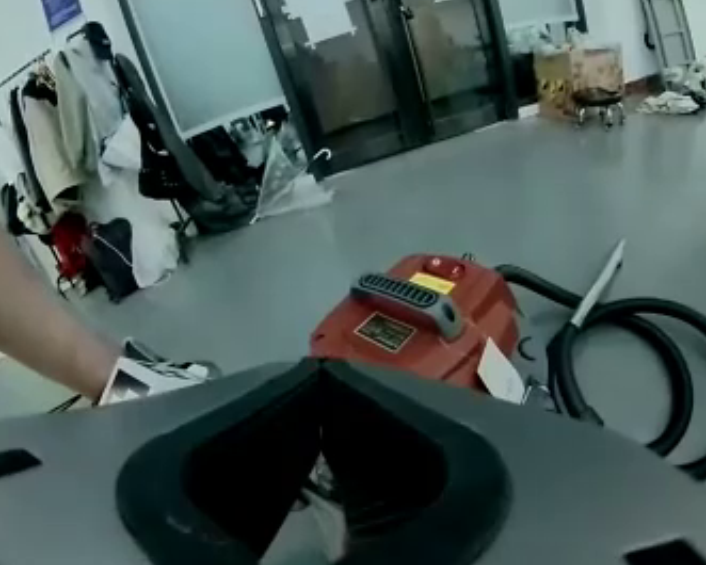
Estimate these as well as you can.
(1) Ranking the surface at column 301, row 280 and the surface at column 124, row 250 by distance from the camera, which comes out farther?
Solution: The surface at column 124, row 250
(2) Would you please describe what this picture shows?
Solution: A gripper is in front of a red machine with a grey handle and a black hose on a grey floor, with hanging clothes, a clear umbrella, dark doors and a cardboard box in the background.
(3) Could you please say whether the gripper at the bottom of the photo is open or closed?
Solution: It looks closed at the tips
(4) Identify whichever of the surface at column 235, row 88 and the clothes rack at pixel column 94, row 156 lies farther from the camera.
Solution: The surface at column 235, row 88
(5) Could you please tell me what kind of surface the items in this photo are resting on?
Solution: A smooth grey indoor floor
